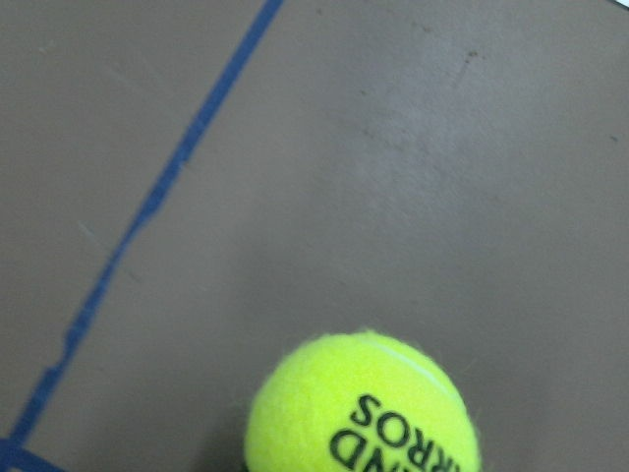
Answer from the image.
- i need the depth for the point at (x=67, y=180)
Answer in inches.
- 10.3 inches.
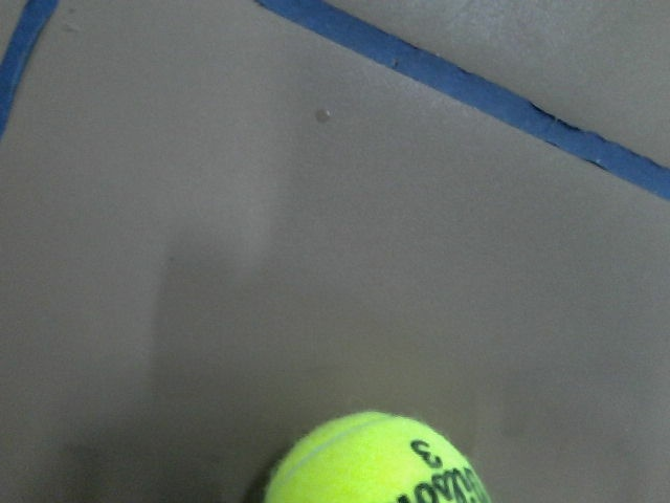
- i need the depth for the point at (x=77, y=445)
Answer in inches.
- 6.8 inches.
